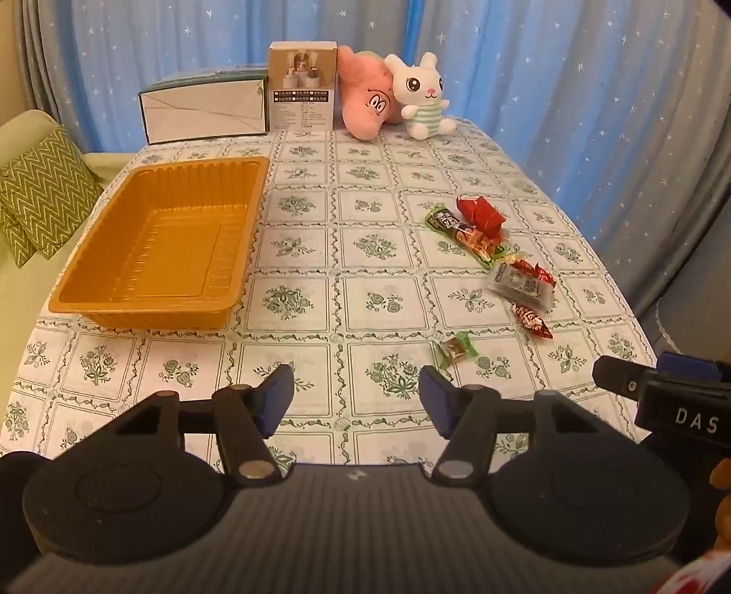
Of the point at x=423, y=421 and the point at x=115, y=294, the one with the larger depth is the point at x=115, y=294.
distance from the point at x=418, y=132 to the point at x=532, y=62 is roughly 47.1 centimetres
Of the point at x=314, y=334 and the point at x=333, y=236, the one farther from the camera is the point at x=333, y=236.
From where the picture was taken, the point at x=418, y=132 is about 62.8 centimetres away.
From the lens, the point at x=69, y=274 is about 26.1 centimetres away.
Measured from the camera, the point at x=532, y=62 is 68.6 centimetres away.
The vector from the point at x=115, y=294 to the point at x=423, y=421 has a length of 36.4 centimetres.
